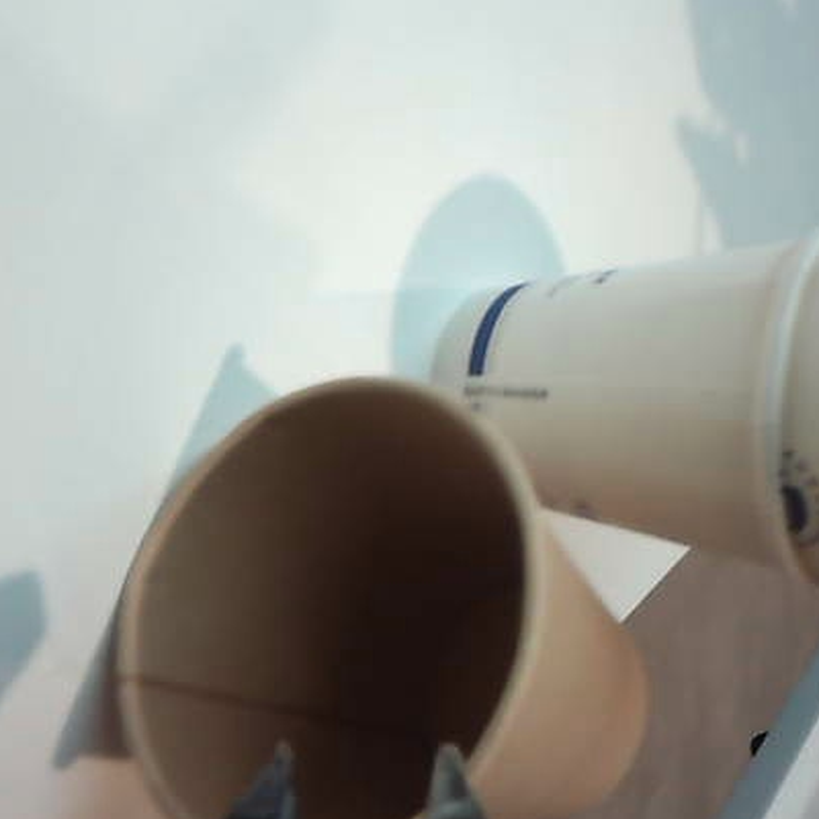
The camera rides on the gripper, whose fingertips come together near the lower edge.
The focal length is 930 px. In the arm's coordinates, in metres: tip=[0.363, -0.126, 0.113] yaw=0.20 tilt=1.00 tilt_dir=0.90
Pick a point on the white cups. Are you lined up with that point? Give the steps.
White cups: pixel (748, 410)
Spot straight below the gripper: (1, 677)
Error right in the picture ≈ 0.091 m
Error up in the picture ≈ 0.046 m
Picture right, in the arm's axes = (cos(yaw), sin(yaw)) = (cos(0.20), sin(0.20)) = (0.980, 0.199)
Picture up, in the arm's axes = (-sin(yaw), cos(yaw)) = (-0.199, 0.980)
Move = error right * picture right + error up * picture up = 0.091 * (0.980, 0.199) + 0.046 * (-0.199, 0.980) = (0.080, 0.063) m
New position = tip + move = (0.363, -0.126) + (0.080, 0.063) = (0.443, -0.063) m
Distance to move = sqrt(0.080^2 + 0.063^2) = 0.102 m
Lined up (within 0.02 m)? 0.102 >= 0.02, so no
